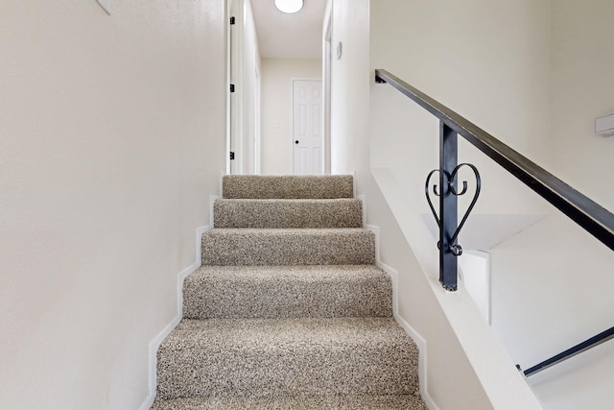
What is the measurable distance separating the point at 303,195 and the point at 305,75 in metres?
4.30

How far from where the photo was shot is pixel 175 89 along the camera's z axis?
4.21 feet

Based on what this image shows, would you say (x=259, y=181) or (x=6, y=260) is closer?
(x=6, y=260)

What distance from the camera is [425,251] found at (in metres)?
1.16

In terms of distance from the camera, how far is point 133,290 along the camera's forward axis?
931 mm

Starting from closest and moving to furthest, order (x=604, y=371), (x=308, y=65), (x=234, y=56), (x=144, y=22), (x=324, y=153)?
(x=144, y=22) → (x=604, y=371) → (x=234, y=56) → (x=324, y=153) → (x=308, y=65)

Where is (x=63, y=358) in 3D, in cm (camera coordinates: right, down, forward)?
(-53, 33, 65)

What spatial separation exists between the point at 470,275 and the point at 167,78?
10.3ft

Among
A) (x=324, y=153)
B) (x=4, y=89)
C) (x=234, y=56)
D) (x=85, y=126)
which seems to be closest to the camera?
(x=4, y=89)

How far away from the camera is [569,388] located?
1729 mm

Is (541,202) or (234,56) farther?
(234,56)

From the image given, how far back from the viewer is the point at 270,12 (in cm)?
422

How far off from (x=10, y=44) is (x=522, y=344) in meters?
2.78

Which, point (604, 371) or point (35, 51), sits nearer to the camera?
point (35, 51)

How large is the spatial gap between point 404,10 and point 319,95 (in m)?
4.22

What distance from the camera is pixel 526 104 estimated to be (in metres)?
1.74

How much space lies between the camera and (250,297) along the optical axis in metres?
1.33

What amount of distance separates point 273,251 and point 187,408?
0.77 m

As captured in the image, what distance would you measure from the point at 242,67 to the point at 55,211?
3.02 metres

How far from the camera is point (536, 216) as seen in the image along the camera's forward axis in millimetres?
1829

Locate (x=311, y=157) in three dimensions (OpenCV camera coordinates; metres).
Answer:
(0.08, -0.90, 5.72)

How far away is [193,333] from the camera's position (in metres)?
1.16

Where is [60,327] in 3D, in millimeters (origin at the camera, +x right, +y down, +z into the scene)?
(-527, 263, 640)
